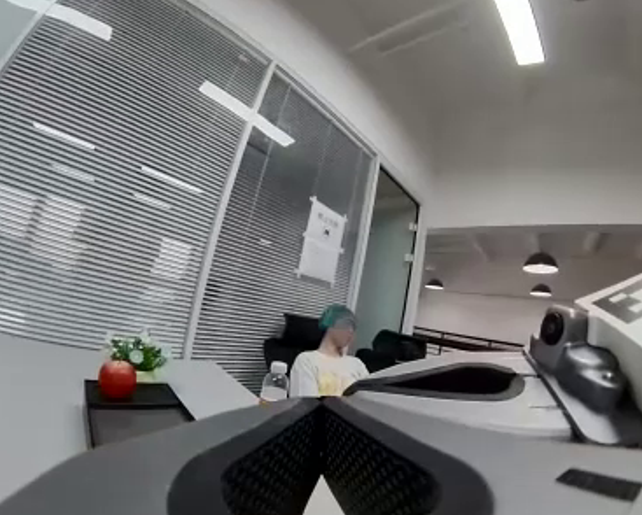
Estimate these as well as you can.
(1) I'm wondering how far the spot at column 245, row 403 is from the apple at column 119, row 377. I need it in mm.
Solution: 427
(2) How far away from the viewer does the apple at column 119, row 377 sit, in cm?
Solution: 43.2
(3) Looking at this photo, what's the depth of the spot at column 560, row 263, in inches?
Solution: 145.5
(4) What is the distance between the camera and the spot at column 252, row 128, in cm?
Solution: 132.3
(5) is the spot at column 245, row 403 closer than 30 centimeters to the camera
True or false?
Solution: False
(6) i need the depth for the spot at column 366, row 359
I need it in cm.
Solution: 147.9
